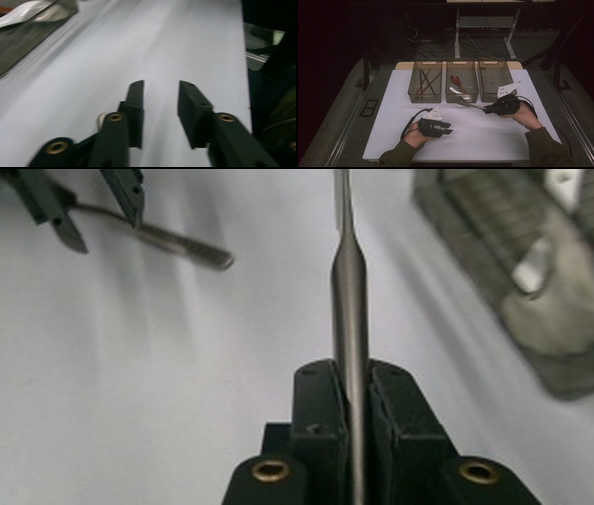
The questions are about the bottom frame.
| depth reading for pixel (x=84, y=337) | 25 centimeters |
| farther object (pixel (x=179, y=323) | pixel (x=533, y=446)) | pixel (x=179, y=323) |
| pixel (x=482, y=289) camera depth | 22 centimeters |
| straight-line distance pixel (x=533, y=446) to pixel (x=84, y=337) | 23 centimeters |
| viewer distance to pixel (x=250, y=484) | 7 centimeters |
